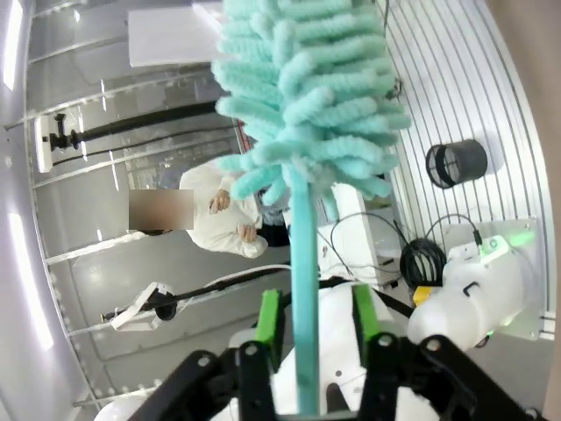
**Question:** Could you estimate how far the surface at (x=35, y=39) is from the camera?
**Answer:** 2064 mm.

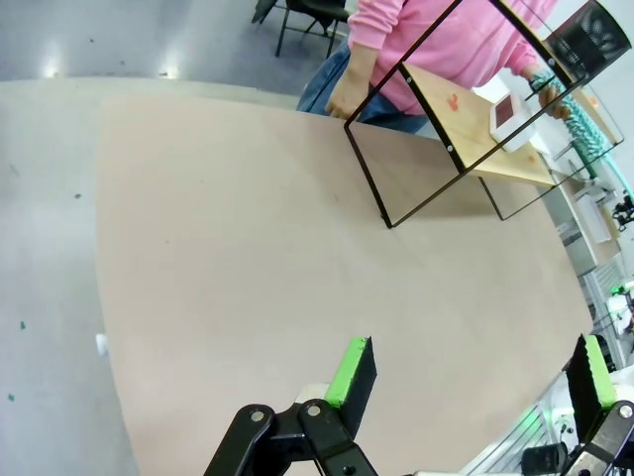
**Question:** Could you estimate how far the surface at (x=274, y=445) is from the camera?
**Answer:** 89 mm.

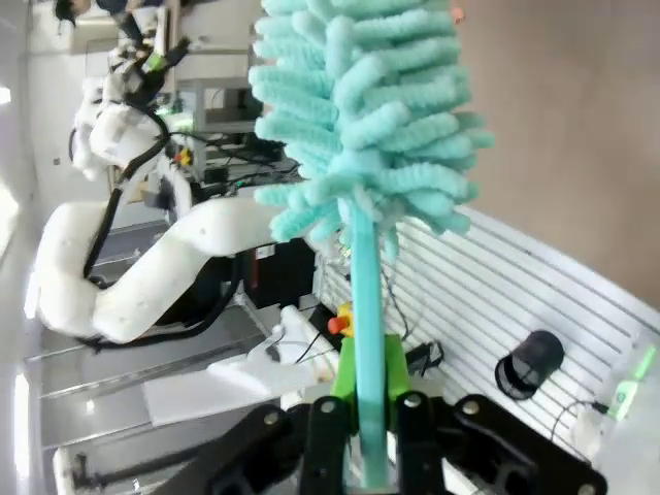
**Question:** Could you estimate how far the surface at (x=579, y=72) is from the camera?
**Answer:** 281 mm.

